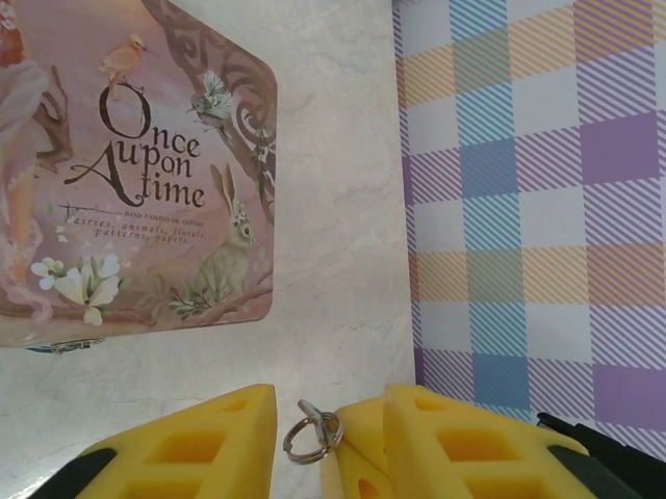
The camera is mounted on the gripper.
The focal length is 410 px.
[request] How far does the camera sit from the surface at (x=513, y=158)?
1. 33.9 centimetres
2. 64.5 centimetres
[reply] 2
[request] What is the depth value of the surface at (x=380, y=243)?
1. 106.7 centimetres
2. 59.8 centimetres
3. 190.3 centimetres
4. 33.5 centimetres
[reply] 2
[request] i need the depth for the surface at (x=63, y=387)
1. 116.2 centimetres
2. 69.4 centimetres
3. 41.5 centimetres
4. 24.8 centimetres
[reply] 4
[request] Looking at this photo, what's the depth of the surface at (x=552, y=310)?
1. 105.3 centimetres
2. 176.8 centimetres
3. 62.8 centimetres
4. 37.4 centimetres
[reply] 3
[request] Of the surface at (x=615, y=257) and the surface at (x=466, y=293), which sits deeper in the scene?
1. the surface at (x=466, y=293)
2. the surface at (x=615, y=257)
[reply] 1
[request] Can you tell how far the surface at (x=216, y=116) is from the camera?
1. 38.3 centimetres
2. 59.9 centimetres
3. 24.5 centimetres
[reply] 3
[request] How far from the surface at (x=380, y=243) is the surface at (x=216, y=116)?
1. 38.8 centimetres
2. 74.3 centimetres
[reply] 1
